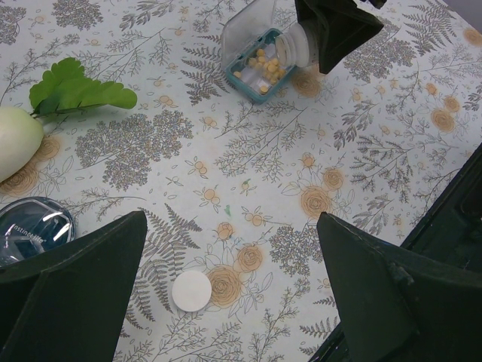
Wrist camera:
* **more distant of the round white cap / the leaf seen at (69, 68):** the leaf
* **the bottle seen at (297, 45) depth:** 13 in
